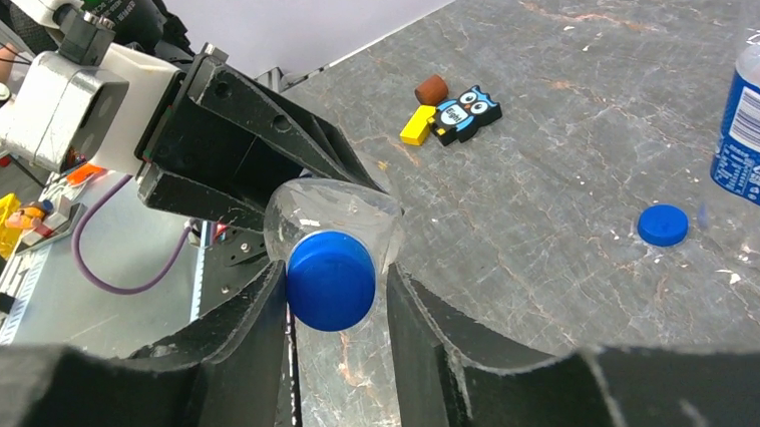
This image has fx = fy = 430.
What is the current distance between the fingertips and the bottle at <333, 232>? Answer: 0.012 meters in a straight line.
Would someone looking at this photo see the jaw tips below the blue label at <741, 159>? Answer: Yes.
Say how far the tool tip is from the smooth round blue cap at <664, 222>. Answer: approx 0.288 meters
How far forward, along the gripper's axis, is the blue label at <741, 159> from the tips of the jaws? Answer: Around 0.091 meters forward.
